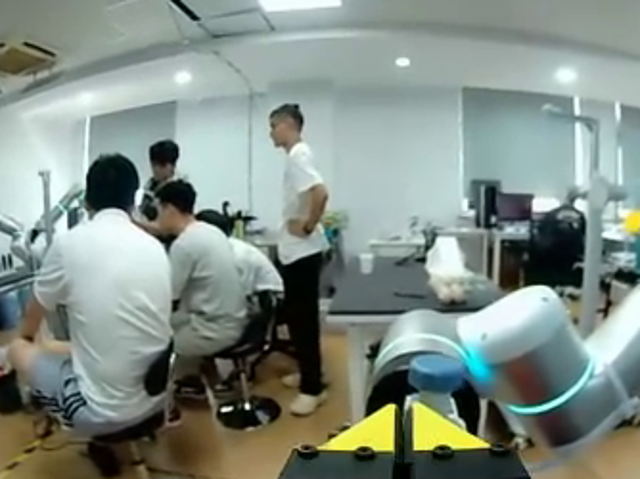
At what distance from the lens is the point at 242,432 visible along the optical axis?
1.948 metres

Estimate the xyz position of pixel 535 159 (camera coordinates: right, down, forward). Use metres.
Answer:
(2.799, -1.088, 4.759)

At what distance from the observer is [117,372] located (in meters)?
1.085

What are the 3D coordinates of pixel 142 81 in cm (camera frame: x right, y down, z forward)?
(-205.7, -174.4, 403.1)

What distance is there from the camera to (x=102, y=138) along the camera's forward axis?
17.447 ft

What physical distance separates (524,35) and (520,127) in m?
1.975

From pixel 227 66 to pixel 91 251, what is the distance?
328.8 centimetres

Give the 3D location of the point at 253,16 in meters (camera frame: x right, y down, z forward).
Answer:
(-0.616, -1.810, 2.957)

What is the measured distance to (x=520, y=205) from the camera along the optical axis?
465.4 cm

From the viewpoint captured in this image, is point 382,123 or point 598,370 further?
point 382,123

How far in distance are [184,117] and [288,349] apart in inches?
146.05

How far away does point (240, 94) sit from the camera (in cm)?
501.2

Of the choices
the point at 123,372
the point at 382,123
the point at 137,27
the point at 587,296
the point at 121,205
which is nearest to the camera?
the point at 123,372

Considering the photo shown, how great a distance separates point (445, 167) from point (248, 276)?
3.339 metres

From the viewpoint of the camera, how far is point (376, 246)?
3.531 meters

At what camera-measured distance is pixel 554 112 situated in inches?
69.61

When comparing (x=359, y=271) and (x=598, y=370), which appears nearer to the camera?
(x=598, y=370)

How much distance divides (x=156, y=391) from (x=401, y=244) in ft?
8.432

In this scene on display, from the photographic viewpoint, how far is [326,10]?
291.6 cm

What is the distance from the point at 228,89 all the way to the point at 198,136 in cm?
77.3

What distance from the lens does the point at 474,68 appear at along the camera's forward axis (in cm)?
386.5

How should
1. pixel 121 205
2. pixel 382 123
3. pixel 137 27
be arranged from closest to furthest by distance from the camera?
pixel 121 205 < pixel 137 27 < pixel 382 123

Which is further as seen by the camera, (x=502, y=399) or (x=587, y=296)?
(x=587, y=296)
